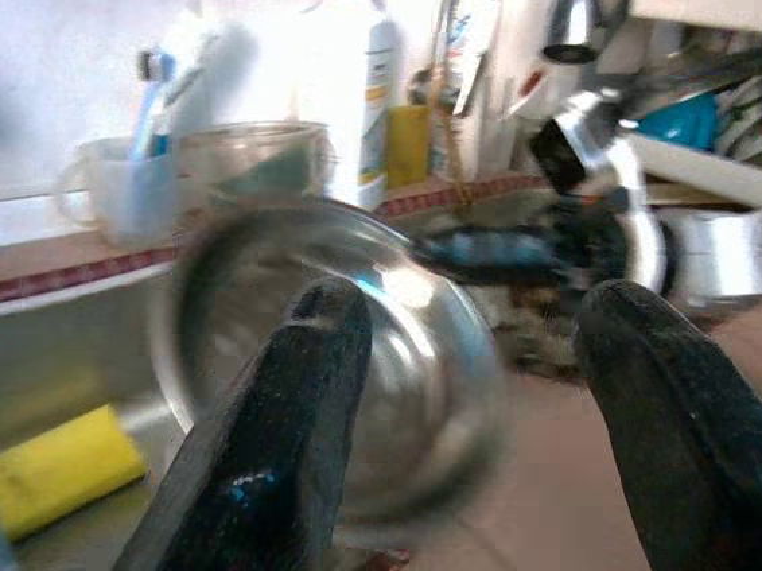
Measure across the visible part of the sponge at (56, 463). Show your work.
True span: about 6.4 cm
Edges: (42, 434), (78, 506)
Span in pixels = sqrt((78 - 42)^2 + (506 - 434)^2) = 80 px
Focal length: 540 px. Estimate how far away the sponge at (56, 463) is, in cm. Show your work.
Depth = focal length * true span / span in pixels = 540 * 6.4 / 80 = 43.2 cm
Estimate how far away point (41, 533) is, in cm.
38.6
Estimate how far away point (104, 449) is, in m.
0.421
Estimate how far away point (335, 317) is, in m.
0.088
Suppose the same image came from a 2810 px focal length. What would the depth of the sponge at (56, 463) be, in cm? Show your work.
Depth = focal length * true span / span in pixels = 2810 * 6.4 / 80 = 224.8 cm
